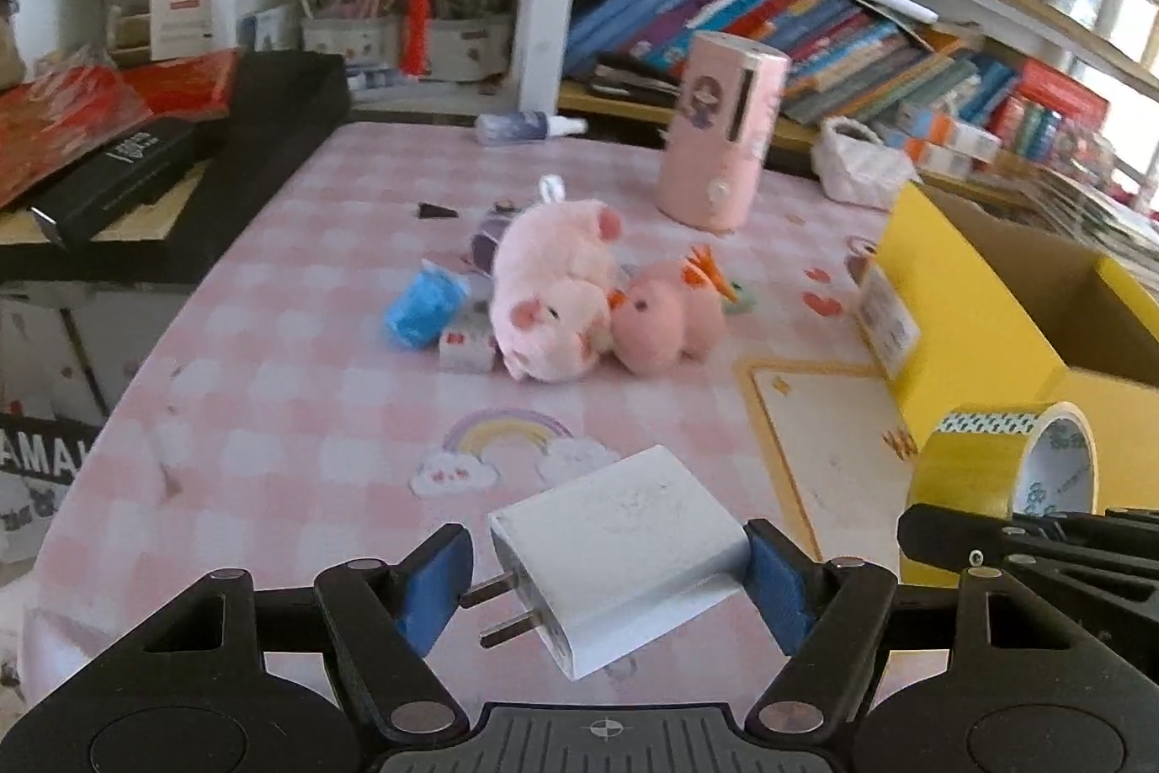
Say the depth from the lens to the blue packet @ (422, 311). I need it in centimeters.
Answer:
Looks like 33.8 centimeters.
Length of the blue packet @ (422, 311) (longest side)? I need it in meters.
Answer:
About 0.049 meters.
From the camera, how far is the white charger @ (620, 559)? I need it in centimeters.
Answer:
Maybe 12.7 centimeters.
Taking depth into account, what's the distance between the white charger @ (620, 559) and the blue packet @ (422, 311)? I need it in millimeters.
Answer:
It's about 248 millimeters.
